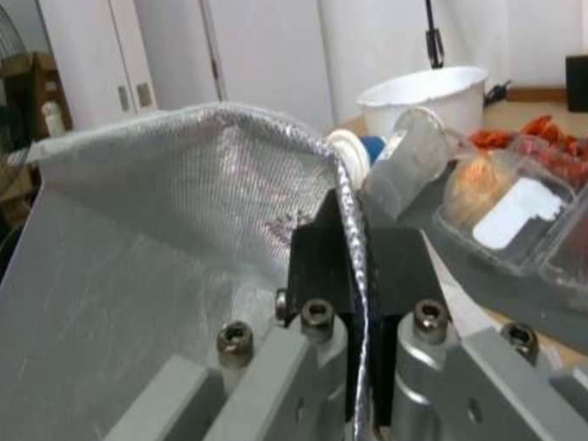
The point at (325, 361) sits 0.091 m from the camera.
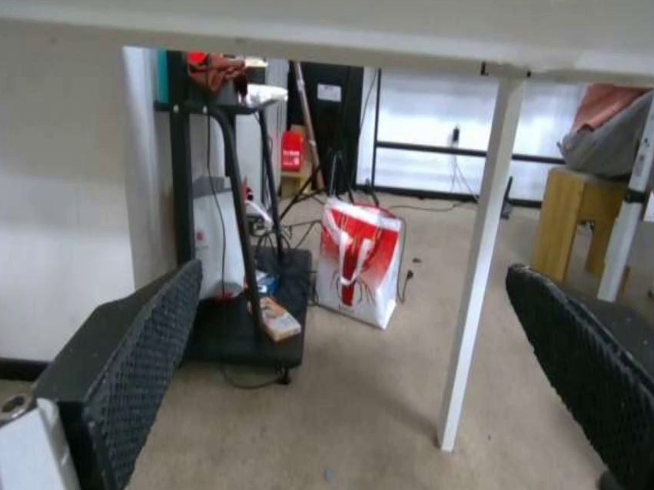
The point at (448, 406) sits 0.905 m from the camera.
